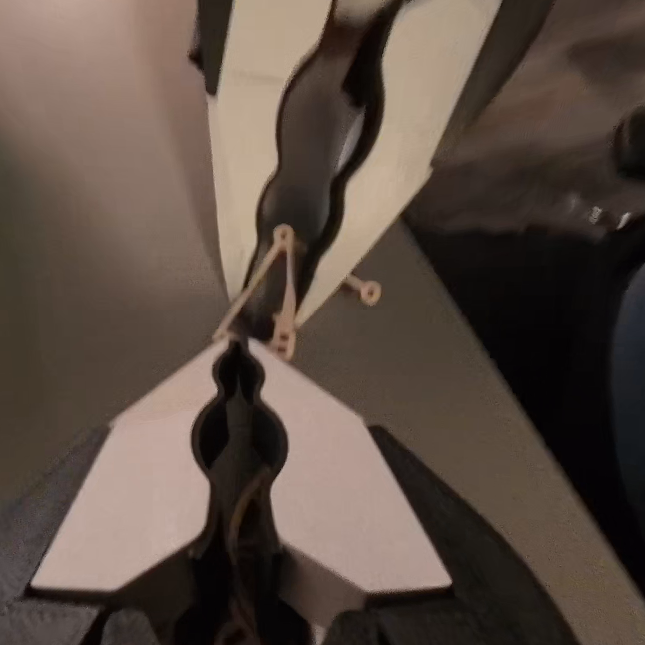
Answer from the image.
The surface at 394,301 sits 188 millimeters from the camera.
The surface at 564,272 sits 370 millimeters from the camera.
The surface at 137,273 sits 161 millimeters from the camera.
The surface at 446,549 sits 70 millimeters from the camera.
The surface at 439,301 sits 194 millimeters from the camera.
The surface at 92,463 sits 76 millimeters from the camera.
